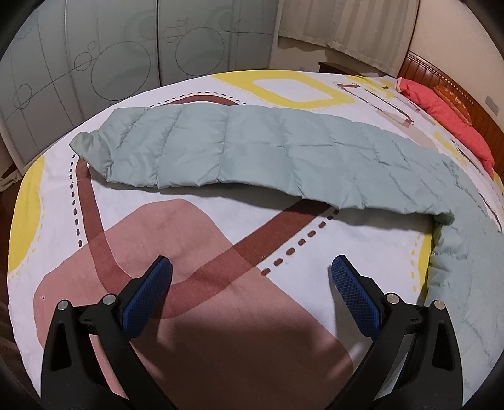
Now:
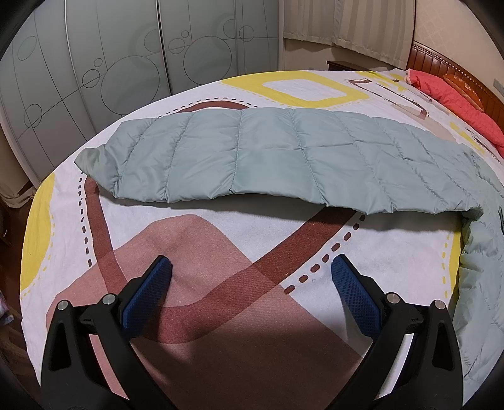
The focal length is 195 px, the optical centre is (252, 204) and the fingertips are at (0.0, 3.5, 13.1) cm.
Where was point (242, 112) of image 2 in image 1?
[231, 108]
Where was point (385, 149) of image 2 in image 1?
[362, 152]
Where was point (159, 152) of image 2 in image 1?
[151, 141]
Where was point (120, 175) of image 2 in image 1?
[112, 160]
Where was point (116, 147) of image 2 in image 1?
[109, 133]
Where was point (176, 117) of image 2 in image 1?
[168, 108]
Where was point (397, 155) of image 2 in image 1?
[374, 158]
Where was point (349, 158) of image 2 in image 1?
[327, 158]
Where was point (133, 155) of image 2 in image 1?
[126, 142]
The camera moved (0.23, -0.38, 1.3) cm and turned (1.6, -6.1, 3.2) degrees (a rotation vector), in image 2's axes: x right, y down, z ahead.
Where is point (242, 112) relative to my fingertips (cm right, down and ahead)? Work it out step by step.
In image 1: (231, 108)
Lens distortion: small
Corrected for the turn = (231, 108) rotated by (-1.6, 6.1, -3.2) degrees = (247, 116)
Parallax in x = 247 - 242 = 5 px, too small to triangulate
Depth ≈ 19.4 cm
Right of the camera ≈ -1.1 cm
Down from the camera ≈ -9.9 cm
Offset = (right, down, depth) - fingertips = (-1.1, -9.9, 19.4) - (0.0, 3.5, 13.1) = (-1.1, -13.4, 6.3) cm
Between the fingers? no
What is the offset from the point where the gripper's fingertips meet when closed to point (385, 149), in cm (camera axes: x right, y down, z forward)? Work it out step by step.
In image 1: (362, 152)
Lens distortion: too large to triangulate
Depth ≈ 14.8 cm
Right of the camera ≈ 12.5 cm
Down from the camera ≈ -5.2 cm
Offset = (right, down, depth) - fingertips = (12.5, -5.2, 14.8) - (0.0, 3.5, 13.1) = (12.5, -8.7, 1.7) cm
Between the fingers? no
